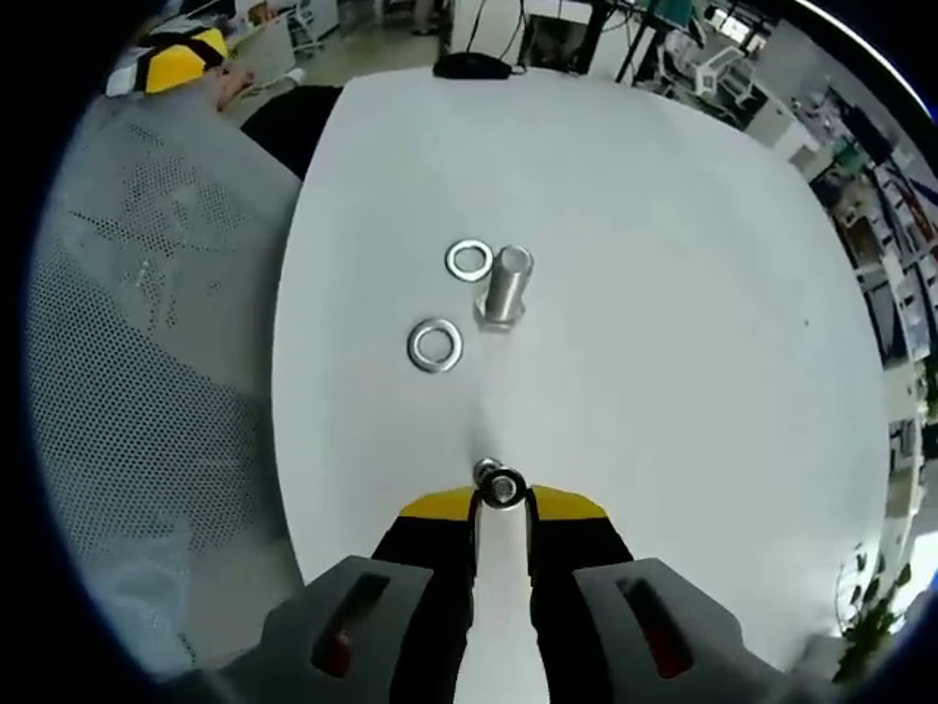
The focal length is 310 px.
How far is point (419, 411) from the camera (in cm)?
18.8
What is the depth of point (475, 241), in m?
0.22
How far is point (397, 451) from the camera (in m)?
0.18
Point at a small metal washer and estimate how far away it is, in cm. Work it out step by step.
Location: (428, 365)
Endpoints: (408, 346), (462, 346)
Apparent size = 462 - 408 = 54 px
Physical size ≈ 3.5 cm
Distance from the camera = focal length × physical size / apparent size = 310 × 3.5 / 54 = 20.1 cm
